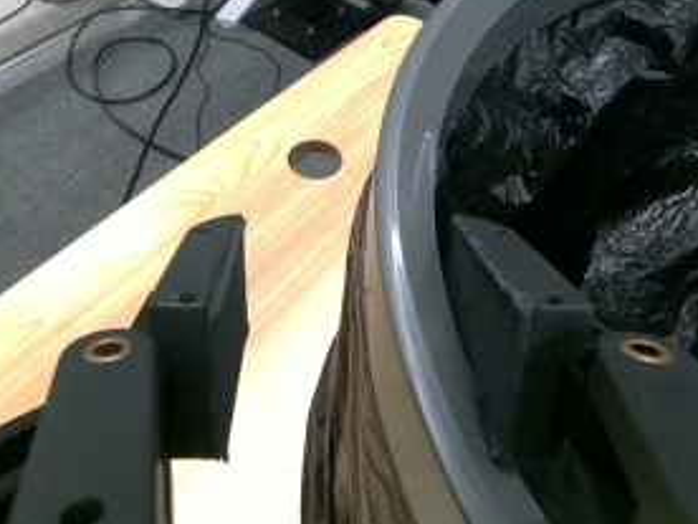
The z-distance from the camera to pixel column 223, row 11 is one hundred sixty-nine centimetres.
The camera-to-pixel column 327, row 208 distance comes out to forty-six centimetres.
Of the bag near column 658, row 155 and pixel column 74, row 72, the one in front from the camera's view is the bag near column 658, row 155.
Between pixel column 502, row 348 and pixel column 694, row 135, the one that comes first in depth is pixel column 502, row 348.
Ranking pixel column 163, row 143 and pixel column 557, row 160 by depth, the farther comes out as pixel column 163, row 143.
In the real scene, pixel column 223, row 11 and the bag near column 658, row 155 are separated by one hundred seventy-three centimetres, point to point.
